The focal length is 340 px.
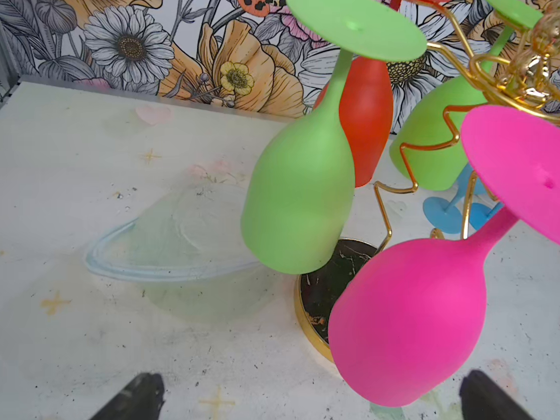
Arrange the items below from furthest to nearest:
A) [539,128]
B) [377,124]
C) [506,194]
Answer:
[377,124] → [539,128] → [506,194]

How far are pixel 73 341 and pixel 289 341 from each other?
0.21 meters

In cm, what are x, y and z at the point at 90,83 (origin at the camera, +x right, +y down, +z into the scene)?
(-31.7, -20.1, 60.4)

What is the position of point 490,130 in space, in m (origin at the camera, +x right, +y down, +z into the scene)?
(0.086, -0.030, 0.129)

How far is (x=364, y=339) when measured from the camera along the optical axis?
198 mm

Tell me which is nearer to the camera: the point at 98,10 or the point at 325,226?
the point at 325,226

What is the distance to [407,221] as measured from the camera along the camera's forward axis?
0.53 metres

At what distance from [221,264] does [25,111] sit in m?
0.36

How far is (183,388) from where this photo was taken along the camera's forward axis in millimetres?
335

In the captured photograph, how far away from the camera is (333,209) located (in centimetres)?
22.9

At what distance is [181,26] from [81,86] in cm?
20.2

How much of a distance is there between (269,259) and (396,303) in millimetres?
106

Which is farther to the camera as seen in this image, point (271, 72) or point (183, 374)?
point (271, 72)

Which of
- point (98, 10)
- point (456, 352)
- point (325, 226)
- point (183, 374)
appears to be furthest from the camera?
point (98, 10)

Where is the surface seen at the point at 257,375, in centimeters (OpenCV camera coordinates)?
(-2.0, 15.6, 35.2)

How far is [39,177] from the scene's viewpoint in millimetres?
449

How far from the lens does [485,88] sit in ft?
0.65

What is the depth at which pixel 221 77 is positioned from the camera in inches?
23.71

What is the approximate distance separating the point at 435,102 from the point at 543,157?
0.22m

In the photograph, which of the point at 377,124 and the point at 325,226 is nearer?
the point at 325,226

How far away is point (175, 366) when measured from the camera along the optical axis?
0.34 m

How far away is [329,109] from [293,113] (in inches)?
18.56

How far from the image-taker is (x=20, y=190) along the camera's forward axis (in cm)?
43.4
